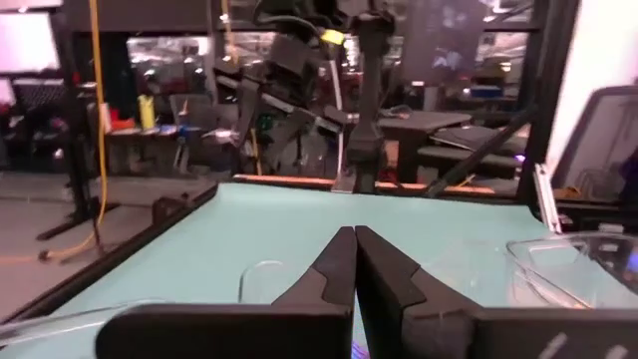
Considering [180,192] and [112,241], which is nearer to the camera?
[112,241]

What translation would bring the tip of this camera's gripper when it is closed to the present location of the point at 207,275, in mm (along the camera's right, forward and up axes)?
(-173, 350, -113)

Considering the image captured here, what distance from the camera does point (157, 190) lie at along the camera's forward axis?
3530 mm

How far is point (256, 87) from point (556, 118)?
62.9 cm

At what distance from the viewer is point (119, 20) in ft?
11.901

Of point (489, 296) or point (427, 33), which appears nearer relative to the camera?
point (489, 296)

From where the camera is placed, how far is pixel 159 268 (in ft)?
1.551

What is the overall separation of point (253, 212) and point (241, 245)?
0.147 meters

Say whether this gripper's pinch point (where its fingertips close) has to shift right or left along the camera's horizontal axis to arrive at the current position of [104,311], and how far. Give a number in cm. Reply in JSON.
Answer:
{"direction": "left", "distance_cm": 26.7}

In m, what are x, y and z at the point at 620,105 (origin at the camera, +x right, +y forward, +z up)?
(1.068, 1.142, 0.277)

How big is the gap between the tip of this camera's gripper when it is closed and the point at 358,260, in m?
0.027

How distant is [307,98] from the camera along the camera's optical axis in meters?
0.412

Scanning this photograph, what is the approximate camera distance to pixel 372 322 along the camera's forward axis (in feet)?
0.261

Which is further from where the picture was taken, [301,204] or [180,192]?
[180,192]

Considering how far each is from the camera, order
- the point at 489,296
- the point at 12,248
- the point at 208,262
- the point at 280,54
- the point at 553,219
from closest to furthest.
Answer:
the point at 280,54
the point at 489,296
the point at 208,262
the point at 553,219
the point at 12,248

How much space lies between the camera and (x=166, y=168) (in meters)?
3.743

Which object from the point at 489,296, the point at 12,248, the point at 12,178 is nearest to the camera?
the point at 489,296

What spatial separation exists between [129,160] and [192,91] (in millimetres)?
1105

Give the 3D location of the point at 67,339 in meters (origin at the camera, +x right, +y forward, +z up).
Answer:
(-0.269, 0.337, -0.165)

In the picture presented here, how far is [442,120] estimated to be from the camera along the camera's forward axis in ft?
4.234

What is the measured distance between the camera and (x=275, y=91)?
16.24 inches

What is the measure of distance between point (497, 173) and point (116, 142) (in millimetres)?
2262

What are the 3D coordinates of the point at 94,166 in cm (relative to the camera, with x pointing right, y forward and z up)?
(-199.3, 279.9, 14.7)

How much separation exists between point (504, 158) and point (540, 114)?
1.019ft

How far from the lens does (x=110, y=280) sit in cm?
43.9

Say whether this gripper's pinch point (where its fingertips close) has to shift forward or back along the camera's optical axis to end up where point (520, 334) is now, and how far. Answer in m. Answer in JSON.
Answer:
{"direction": "back", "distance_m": 0.074}

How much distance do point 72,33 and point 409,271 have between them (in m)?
4.829
